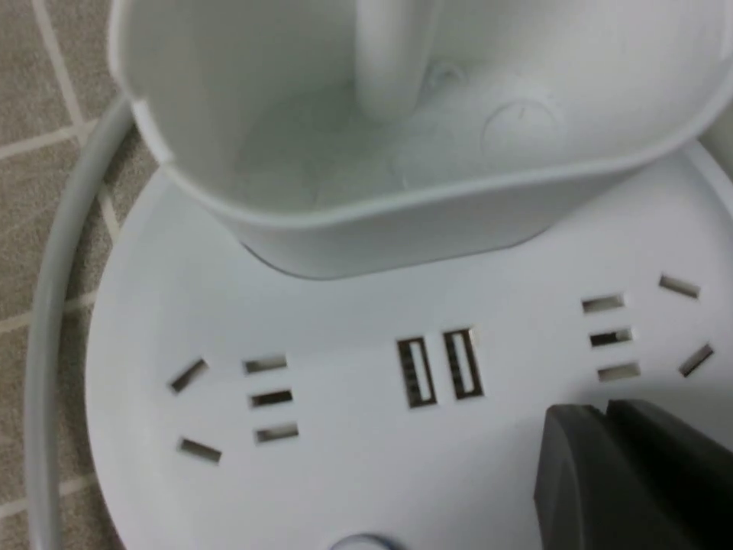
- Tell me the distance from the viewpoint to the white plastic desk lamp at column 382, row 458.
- about 12.6 cm
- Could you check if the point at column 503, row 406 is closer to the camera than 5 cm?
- no
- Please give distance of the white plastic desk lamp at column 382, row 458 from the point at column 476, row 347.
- about 2.7 cm
